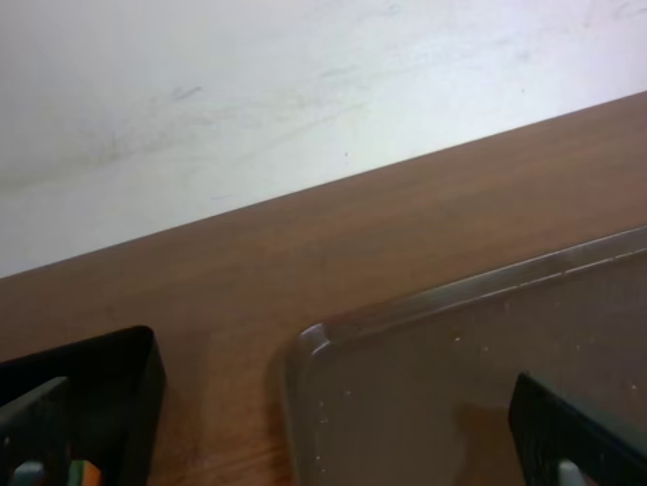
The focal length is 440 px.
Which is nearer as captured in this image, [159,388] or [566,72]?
[159,388]

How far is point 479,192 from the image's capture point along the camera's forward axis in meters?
0.52

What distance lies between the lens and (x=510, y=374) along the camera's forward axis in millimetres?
294

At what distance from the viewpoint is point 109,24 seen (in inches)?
19.77

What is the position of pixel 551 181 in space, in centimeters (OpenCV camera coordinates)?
(25.7, -6.9, 50.8)

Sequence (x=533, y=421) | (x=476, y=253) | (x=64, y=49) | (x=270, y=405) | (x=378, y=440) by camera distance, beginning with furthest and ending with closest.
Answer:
1. (x=64, y=49)
2. (x=476, y=253)
3. (x=270, y=405)
4. (x=378, y=440)
5. (x=533, y=421)

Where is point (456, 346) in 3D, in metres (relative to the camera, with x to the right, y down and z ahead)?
(0.096, 0.075, 0.323)

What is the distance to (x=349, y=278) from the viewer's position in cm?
42.2

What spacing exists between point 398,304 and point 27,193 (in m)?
0.53

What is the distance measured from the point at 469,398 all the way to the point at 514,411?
0.664 ft

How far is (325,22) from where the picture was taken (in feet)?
1.78

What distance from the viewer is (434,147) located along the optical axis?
65.1cm

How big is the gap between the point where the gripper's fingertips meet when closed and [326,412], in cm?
21.5

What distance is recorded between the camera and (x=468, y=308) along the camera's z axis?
1.159 feet

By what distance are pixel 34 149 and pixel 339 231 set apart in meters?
0.42

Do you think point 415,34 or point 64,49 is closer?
point 64,49

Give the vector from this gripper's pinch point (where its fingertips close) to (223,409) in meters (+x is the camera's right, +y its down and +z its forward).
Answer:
(-0.067, 0.087, 0.219)

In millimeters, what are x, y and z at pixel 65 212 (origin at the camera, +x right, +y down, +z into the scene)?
(-368, -43, 600)

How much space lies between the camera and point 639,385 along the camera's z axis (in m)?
0.27

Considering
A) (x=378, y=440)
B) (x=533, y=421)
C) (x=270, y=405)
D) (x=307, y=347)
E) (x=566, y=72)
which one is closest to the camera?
(x=533, y=421)

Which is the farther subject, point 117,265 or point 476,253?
point 117,265

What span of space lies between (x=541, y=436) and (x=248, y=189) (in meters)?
0.58

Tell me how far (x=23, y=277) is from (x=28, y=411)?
25.91 inches

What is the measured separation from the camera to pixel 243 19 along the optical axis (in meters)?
0.53

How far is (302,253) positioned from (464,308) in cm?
19.4

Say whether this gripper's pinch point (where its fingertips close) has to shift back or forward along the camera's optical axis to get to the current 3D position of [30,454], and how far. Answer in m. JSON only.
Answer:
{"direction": "back", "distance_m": 0.018}

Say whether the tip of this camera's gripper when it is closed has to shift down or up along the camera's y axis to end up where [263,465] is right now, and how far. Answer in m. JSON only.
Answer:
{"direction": "down", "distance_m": 0.105}
